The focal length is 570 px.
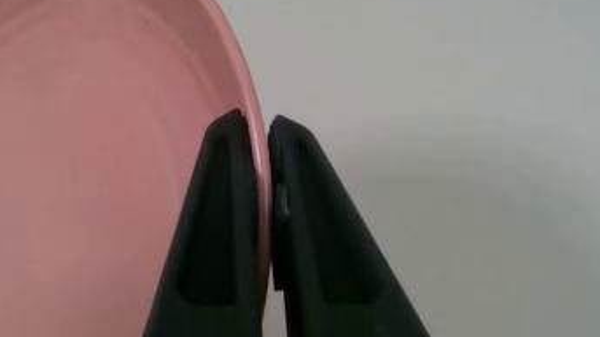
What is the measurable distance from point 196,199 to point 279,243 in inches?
0.65

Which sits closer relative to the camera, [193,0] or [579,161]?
[193,0]

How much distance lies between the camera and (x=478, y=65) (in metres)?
0.293

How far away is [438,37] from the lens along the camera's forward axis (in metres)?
0.312

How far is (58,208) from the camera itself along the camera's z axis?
151mm

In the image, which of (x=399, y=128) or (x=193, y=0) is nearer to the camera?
(x=193, y=0)

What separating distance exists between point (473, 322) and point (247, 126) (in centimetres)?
14.7

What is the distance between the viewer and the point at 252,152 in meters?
0.109

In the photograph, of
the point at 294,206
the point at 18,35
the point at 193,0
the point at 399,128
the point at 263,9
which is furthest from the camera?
the point at 263,9

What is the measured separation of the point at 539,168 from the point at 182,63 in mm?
174

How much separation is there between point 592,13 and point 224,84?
235 millimetres

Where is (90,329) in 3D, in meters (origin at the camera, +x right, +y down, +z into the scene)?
(-0.054, 0.042, 0.142)

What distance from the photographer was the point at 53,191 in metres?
0.152

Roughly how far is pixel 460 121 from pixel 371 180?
1.99 inches

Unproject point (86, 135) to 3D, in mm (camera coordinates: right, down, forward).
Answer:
(-59, -9, 150)

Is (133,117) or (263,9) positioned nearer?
(133,117)

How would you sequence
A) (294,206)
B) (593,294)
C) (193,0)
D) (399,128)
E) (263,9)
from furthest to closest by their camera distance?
1. (263,9)
2. (399,128)
3. (593,294)
4. (193,0)
5. (294,206)

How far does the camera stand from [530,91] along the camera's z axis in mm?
276

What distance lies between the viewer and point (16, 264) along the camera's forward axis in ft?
0.504

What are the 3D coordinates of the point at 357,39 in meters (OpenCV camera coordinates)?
(0.031, -0.073, 0.328)

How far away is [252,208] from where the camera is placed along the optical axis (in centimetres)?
9.8

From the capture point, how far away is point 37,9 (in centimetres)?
15.3

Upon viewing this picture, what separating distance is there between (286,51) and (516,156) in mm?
145
